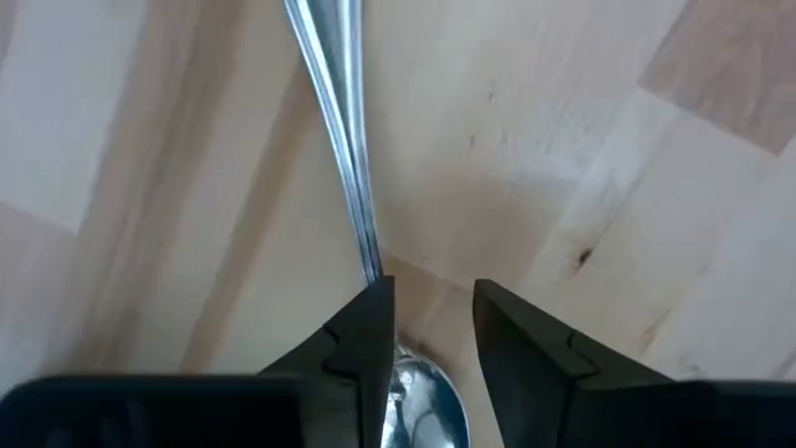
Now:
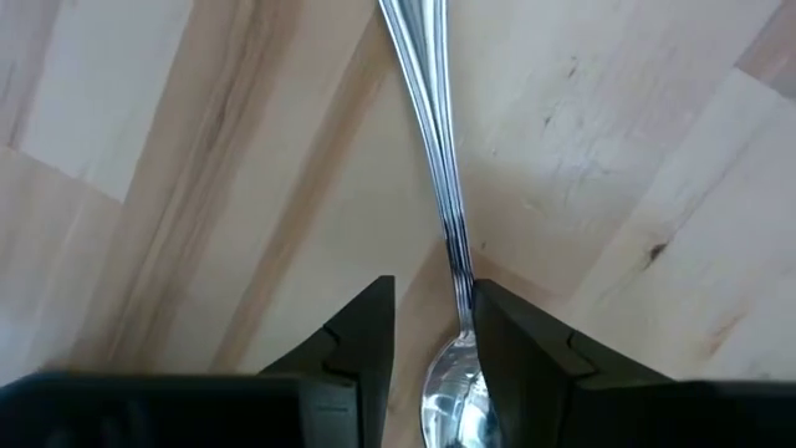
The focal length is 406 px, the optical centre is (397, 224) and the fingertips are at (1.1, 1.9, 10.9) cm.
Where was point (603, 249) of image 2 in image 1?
[535, 256]
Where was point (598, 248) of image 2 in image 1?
[530, 255]
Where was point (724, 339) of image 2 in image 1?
[655, 335]
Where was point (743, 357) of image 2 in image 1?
[674, 351]
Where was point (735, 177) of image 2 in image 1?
[649, 184]
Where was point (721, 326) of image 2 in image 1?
[652, 322]
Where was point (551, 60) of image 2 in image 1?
[471, 85]
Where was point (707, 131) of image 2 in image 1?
[619, 143]
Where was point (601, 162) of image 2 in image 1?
[526, 175]
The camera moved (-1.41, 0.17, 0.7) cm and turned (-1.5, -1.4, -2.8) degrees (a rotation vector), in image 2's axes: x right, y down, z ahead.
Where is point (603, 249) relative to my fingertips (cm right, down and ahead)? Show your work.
Same point in image 1: (535, 256)
Lens distortion: small
With the camera's turn undone = (535, 256) rotated by (1.5, 1.4, 2.8) degrees = (544, 253)
Parallax in x = 544 - 603 = -59 px
Pixels from centre = 544 - 397 = 147 px
Depth = (focal length × move right - pixels from centre × move ahead) / parallax = (406 × (-1.41) - 147 × 0.7) / (-59) = (-572.46 - 102.9) / (-59) = -675.36 / (-59) = 11.4 cm
Right of the camera = (x - centre x) × depth / focal length = (603 - 397) × 11.4 / 406 = 5.8 cm
Down from the camera = (y - centre y) × depth / focal length = (249 - 224) × 11.4 / 406 = 0.7 cm
From the fingertips = (right, down, depth) - fingertips = (5.8, 0.7, 11.4) - (1.1, 1.9, 10.9) = (4.7, -1.2, 0.5) cm
Between the fingers? maybe
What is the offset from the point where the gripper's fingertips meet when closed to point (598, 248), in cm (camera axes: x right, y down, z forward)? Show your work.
Same point in image 1: (530, 255)
Lens distortion: small
With the camera's turn undone = (530, 255) rotated by (1.5, 1.4, 2.8) degrees = (539, 251)
Parallax in x = 539 - 598 = -59 px
Pixels from centre = 539 - 397 = 142 px
Depth = (focal length × move right - pixels from centre × move ahead) / parallax = (406 × (-1.41) - 142 × 0.7) / (-59) = (-572.46 - 99.4) / (-59) = -671.86 / (-59) = 11.4 cm
Right of the camera = (x - centre x) × depth / focal length = (598 - 397) × 11.4 / 406 = 5.6 cm
Down from the camera = (y - centre y) × depth / focal length = (248 - 224) × 11.4 / 406 = 0.7 cm
From the fingertips = (right, down, depth) - fingertips = (5.6, 0.7, 11.4) - (1.1, 1.9, 10.9) = (4.5, -1.2, 0.5) cm
Between the fingers? maybe
